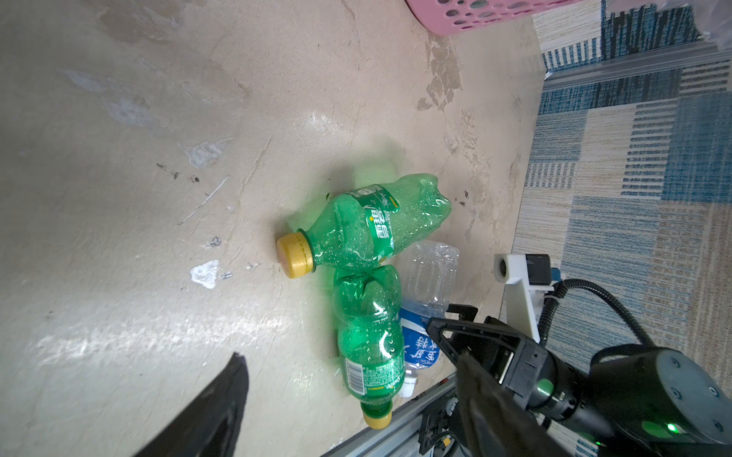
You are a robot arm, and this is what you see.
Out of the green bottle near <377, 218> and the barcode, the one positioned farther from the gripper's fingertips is the barcode.
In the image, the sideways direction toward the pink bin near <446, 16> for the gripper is right.
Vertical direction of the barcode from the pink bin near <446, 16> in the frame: down
